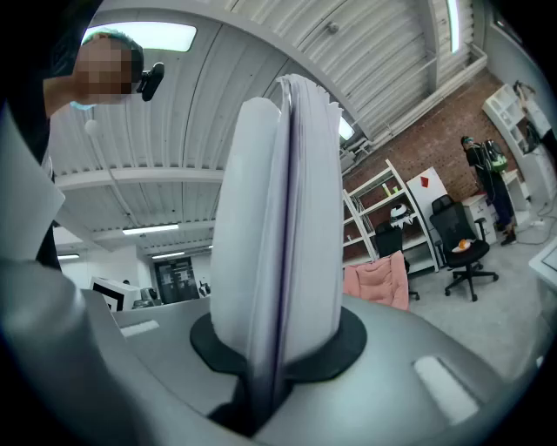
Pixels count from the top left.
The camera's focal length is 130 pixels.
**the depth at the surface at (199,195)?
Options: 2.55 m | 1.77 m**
2.55 m

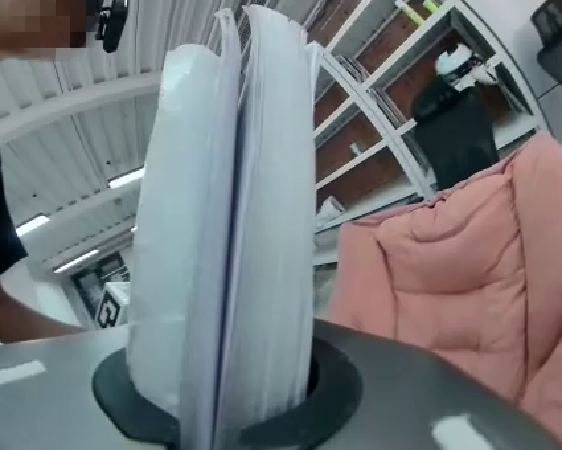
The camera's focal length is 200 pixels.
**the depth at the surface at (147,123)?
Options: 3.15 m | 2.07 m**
2.07 m

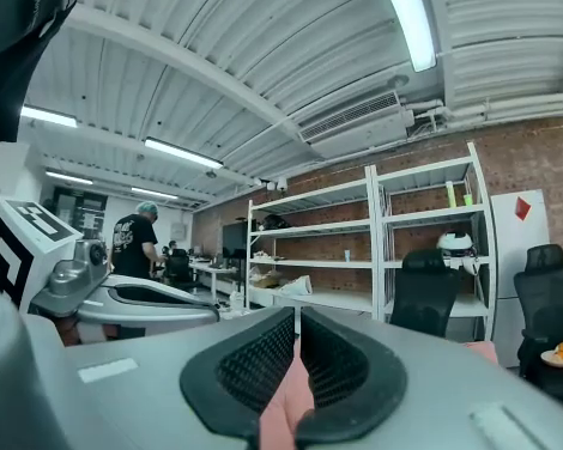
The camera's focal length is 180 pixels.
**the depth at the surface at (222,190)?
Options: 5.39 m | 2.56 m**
5.39 m

